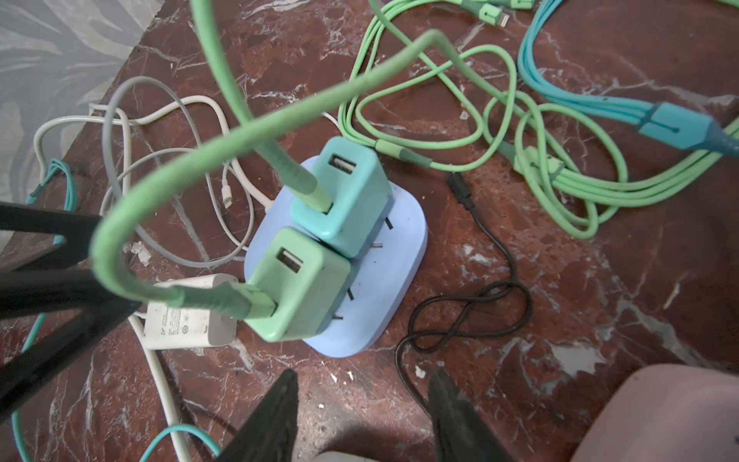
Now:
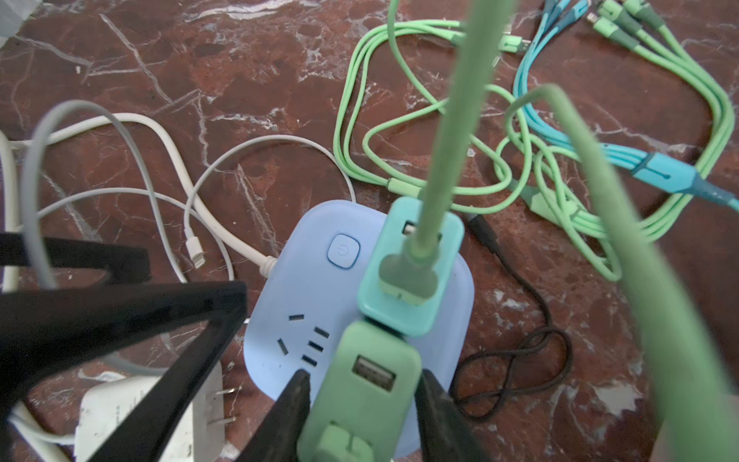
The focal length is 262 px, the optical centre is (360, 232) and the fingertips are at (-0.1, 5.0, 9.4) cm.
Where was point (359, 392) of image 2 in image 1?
[277, 271]
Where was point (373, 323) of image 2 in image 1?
[298, 229]
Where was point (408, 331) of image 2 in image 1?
[318, 235]
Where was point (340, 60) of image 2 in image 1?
[356, 37]
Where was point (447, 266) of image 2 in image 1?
[354, 187]
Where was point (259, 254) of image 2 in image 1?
[268, 200]
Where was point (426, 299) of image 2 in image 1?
[328, 208]
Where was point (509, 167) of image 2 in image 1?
[485, 123]
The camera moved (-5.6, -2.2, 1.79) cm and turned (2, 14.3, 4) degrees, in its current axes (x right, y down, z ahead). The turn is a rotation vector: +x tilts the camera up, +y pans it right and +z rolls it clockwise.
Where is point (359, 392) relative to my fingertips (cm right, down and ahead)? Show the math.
Same point in image 1: (277, 271)
Lens distortion: small
With the camera's turn undone = (277, 271) rotated by (-2, -14.3, -4) degrees = (200, 295)
Disparity in x = 200 − 359 = -159 px
Pixels from centre = 200 − 360 = -160 px
Depth = (focal length × move right − pixels from centre × move ahead) / disparity = (262 × (-5.6) − (-160) × 1.79) / (-159) = (-1467.2 − (-286.4)) / (-159) = -1180.8 / (-159) = 7.4 cm
Right of the camera ≈ 0.0 cm
Down from the camera ≈ 4.3 cm
From the fingertips = (right, down, depth) − fingertips = (0.0, 4.3, 7.4) − (-0.1, 5.0, 9.4) = (0.1, -0.7, -2.0) cm
If I closed now, would that point be between the fingertips? maybe
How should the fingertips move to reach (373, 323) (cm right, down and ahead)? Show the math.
Same point in image 1: (298, 229)
Lens distortion: small
With the camera's turn undone = (298, 229) rotated by (-2, -14.3, -4) degrees = (223, 246)
Disparity in x = 223 − 373 = -150 px
Pixels from centre = 223 − 360 = -137 px
Depth = (focal length × move right − pixels from centre × move ahead) / disparity = (262 × (-5.6) − (-137) × 1.79) / (-150) = (-1467.2 − (-245.23)) / (-150) = -1221.97 / (-150) = 8.1 cm
Right of the camera ≈ 0.4 cm
Down from the camera ≈ 2.6 cm
From the fingertips = (right, down, depth) − fingertips = (0.4, 2.6, 8.1) − (-0.1, 5.0, 9.4) = (0.5, -2.4, -1.3) cm
If I closed now, would that point be between the fingertips? no
